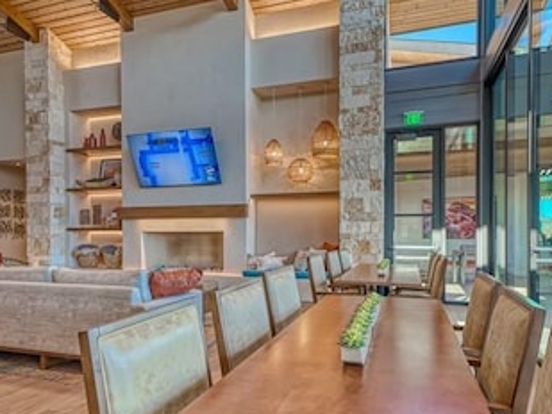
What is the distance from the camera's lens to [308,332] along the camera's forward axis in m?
1.69

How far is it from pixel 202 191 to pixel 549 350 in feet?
21.1

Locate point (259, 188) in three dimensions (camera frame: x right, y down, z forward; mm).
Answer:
(-270, -278, 7323)

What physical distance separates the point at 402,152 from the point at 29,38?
705 cm

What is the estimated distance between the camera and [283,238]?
290 inches

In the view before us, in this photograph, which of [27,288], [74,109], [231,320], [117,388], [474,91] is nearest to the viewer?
[117,388]

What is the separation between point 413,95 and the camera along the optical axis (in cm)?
615

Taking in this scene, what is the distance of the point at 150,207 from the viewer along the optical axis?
7527 mm

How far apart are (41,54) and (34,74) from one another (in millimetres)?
385

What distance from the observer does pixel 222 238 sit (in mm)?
7523

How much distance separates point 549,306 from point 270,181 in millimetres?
4770

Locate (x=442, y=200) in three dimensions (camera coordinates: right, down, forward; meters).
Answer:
(2.31, -0.06, 6.06)

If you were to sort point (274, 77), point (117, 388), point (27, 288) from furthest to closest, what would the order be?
1. point (274, 77)
2. point (27, 288)
3. point (117, 388)

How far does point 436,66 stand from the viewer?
19.8 feet

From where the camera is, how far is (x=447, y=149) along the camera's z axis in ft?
19.9

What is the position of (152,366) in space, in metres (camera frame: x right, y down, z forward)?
(-0.34, 0.44, 1.17)

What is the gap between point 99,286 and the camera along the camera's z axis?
3334mm

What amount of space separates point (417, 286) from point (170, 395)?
244 centimetres

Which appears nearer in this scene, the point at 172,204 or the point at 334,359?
the point at 334,359

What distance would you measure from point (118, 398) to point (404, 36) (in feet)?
21.6

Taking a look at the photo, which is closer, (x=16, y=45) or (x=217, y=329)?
(x=217, y=329)

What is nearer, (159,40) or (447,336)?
(447,336)

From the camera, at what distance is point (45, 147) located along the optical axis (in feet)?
27.1
